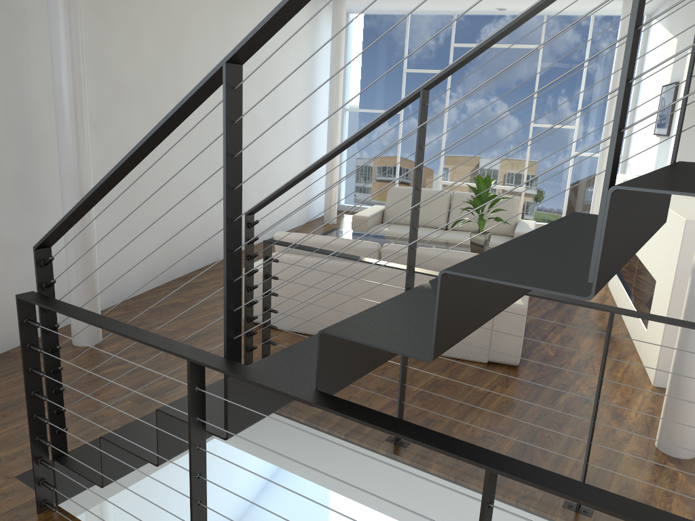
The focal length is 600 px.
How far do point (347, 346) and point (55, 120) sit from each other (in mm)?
2283

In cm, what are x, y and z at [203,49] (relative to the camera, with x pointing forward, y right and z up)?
(442, -105, 166)

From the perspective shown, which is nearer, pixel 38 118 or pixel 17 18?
pixel 17 18

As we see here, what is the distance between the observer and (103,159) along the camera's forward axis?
3.53 m

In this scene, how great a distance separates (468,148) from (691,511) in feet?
18.9

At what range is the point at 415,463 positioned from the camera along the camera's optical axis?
7.35 feet

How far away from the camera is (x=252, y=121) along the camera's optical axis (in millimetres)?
5299

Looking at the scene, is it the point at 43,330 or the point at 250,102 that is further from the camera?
the point at 250,102

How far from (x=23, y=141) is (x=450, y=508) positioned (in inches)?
103

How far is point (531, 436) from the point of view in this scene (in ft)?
8.10

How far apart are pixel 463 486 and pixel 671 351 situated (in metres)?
1.47

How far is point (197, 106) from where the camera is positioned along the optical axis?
4.28ft

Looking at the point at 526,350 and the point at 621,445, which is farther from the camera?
the point at 526,350

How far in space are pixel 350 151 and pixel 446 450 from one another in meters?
6.99

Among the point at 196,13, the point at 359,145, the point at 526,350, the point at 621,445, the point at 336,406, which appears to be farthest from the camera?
the point at 359,145

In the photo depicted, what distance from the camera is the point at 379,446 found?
92.1 inches

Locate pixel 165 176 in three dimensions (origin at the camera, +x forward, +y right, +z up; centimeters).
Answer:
(416, -125, 69)

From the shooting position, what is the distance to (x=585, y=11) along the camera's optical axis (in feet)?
21.0

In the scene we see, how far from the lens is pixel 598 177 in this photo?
19.7ft

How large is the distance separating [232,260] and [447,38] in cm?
656

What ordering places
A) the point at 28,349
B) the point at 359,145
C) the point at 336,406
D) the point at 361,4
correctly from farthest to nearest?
the point at 359,145 > the point at 361,4 > the point at 28,349 > the point at 336,406

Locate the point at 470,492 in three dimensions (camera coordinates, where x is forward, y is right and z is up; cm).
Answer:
(213, 44, -77)

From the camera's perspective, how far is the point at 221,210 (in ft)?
16.3
